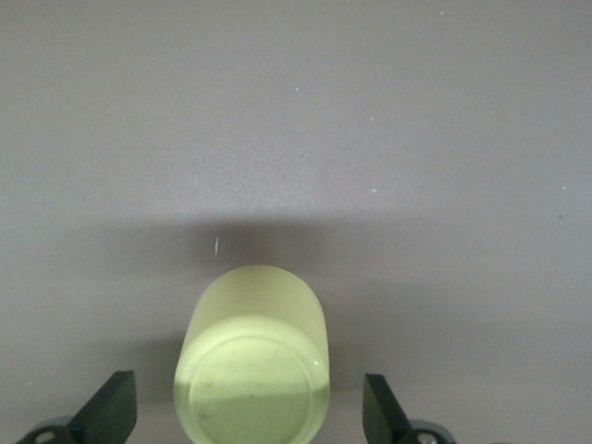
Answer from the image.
Operator: Does the robot need to move its hand up or down, as its camera sees things, to point at the yellow cup?
Robot: Up
